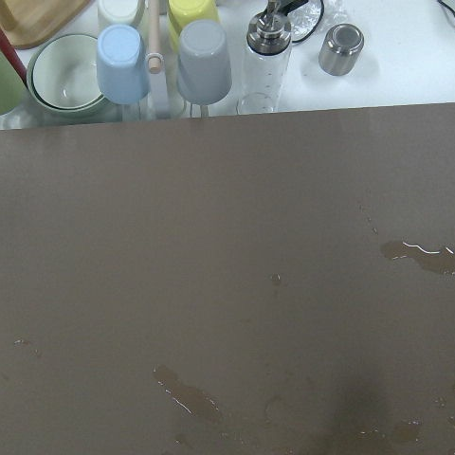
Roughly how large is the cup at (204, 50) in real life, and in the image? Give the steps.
Physical size: about 10.1 cm
Opposite edges: (204, 20), (204, 105)
Size in pixels = 105 - 20 = 85 px
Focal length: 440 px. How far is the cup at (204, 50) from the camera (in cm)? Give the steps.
Distance = focal length * physical size / size in pixels = 440 * 10.1 / 85 = 52.3 cm
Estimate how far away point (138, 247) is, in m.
0.508
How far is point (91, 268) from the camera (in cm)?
50.3
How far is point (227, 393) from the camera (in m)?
0.460
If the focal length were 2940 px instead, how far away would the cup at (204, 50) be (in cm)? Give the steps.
Distance = focal length * physical size / size in pixels = 2940 * 10.1 / 85 = 349.3 cm
